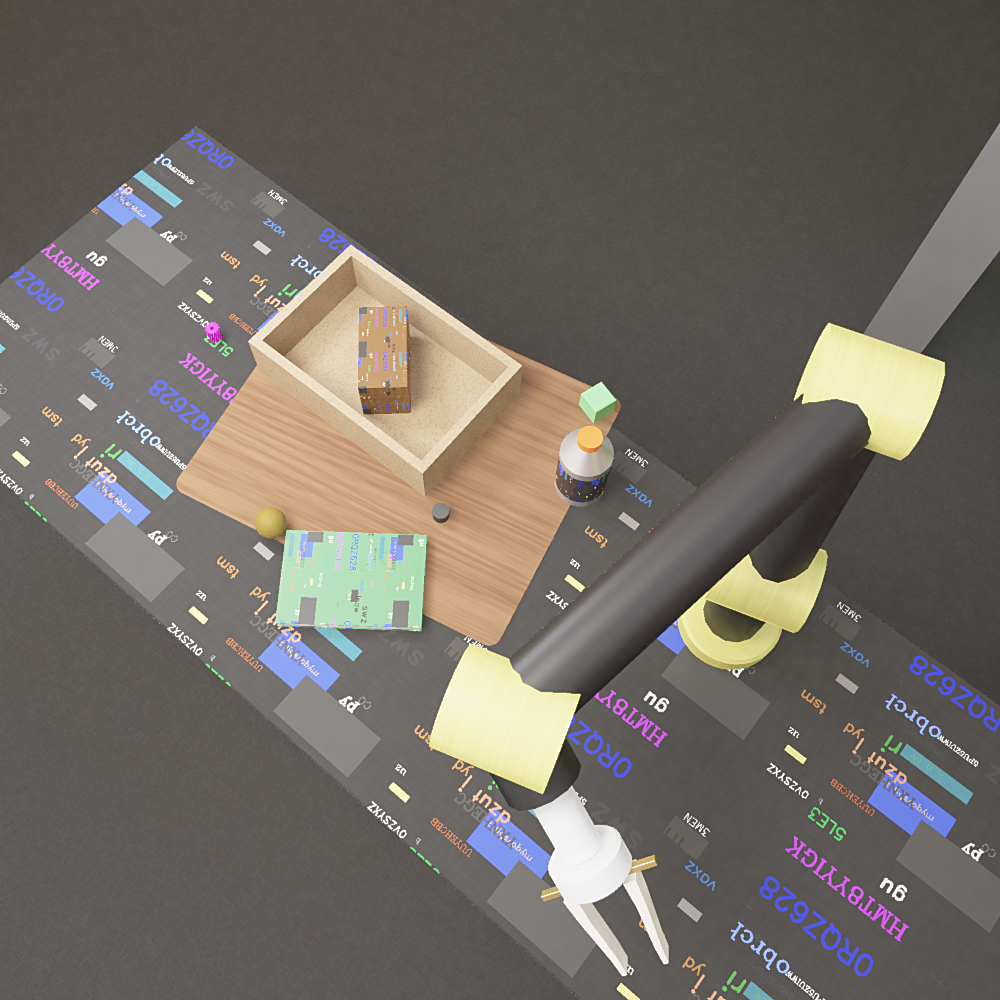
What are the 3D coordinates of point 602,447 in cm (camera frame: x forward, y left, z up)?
(123.3, -12.5, 6.4)

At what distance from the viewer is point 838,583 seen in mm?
2208

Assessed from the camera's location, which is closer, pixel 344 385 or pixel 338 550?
pixel 338 550

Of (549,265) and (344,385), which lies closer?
(344,385)

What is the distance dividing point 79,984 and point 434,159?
2031 millimetres

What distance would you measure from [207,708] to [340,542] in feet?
3.139

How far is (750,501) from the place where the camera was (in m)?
0.865

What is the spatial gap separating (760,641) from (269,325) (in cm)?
74.7

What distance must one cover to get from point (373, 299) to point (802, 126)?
69.09 inches

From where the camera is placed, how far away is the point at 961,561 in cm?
223.4

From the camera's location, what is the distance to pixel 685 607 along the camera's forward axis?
0.871 meters

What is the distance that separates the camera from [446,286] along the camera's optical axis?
248.7 cm

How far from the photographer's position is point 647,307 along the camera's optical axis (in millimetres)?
2475

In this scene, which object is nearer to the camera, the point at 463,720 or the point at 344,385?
the point at 463,720

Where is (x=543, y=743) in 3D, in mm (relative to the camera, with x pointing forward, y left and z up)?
(818, -35, -196)

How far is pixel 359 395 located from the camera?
1.323 m

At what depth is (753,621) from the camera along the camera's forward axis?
114.5 cm
